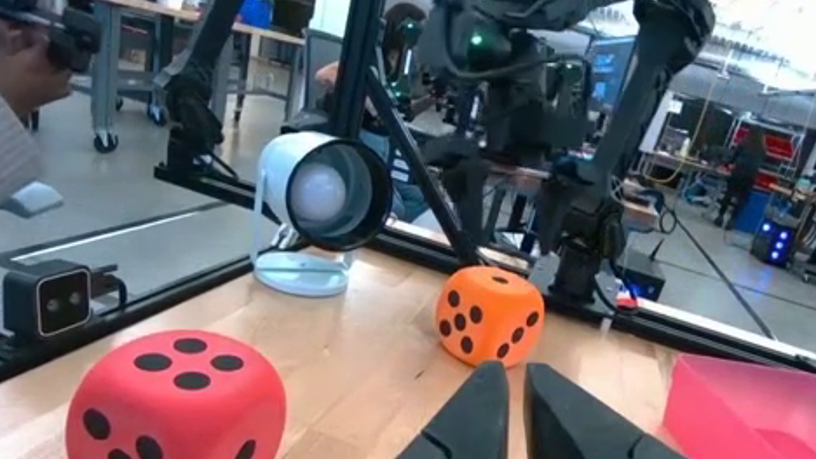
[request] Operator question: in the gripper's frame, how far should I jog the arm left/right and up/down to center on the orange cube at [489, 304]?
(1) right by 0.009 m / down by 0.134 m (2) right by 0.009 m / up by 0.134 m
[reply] (1)
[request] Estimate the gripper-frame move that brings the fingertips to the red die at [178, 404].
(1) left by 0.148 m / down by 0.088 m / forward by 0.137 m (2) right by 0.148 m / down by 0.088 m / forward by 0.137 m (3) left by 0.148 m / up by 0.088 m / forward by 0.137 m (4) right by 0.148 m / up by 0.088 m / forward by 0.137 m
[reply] (1)
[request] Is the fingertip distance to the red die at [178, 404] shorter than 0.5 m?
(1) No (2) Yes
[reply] (2)
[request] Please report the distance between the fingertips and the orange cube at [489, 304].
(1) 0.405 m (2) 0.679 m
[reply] (1)
